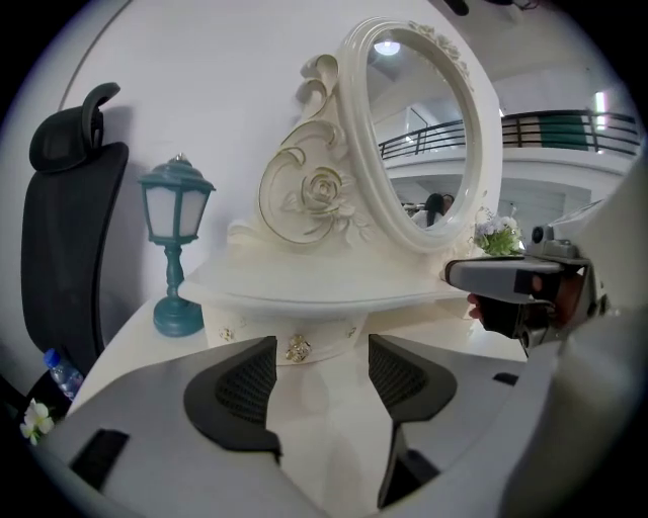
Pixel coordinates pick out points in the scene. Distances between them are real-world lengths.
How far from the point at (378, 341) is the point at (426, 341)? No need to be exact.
Roughly 24 cm.
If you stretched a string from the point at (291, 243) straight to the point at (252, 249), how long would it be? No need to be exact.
Somewhere around 6 cm.
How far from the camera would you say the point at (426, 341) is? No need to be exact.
The depth is 23 cm.
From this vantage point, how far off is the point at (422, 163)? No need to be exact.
The camera is 300 cm from the point at (422, 163).
